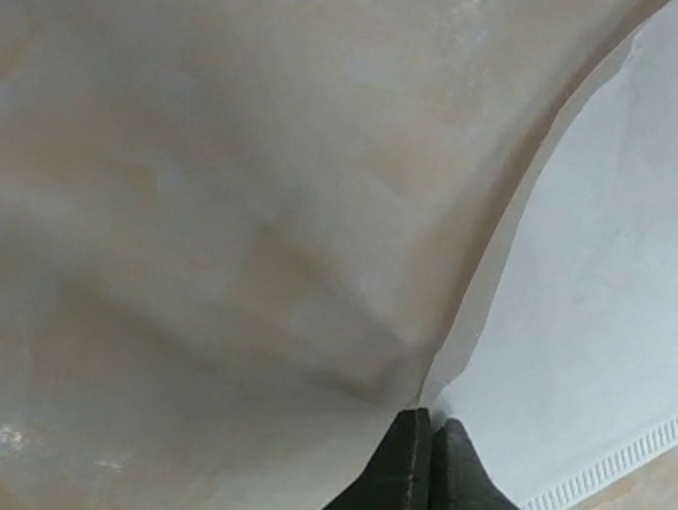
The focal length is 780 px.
(1) Find the depth of the spot at pixel [141, 203]. Use cm.
Solution: Looks like 11.9 cm.
(2) Depth to the spot at pixel [171, 107], please. Use cm.
Solution: It's roughly 11.6 cm from the lens.
(3) What's the z-distance of the spot at pixel [93, 167] from the camera? Use cm.
Solution: Roughly 11.5 cm.
(4) What's the distance from my viewpoint to the spot at pixel [39, 277]? Use cm.
Solution: Somewhere near 11.8 cm.
(5) How far is the spot at pixel [159, 23] to the spot at pixel [53, 355]? Use cm.
Solution: Roughly 5.2 cm.
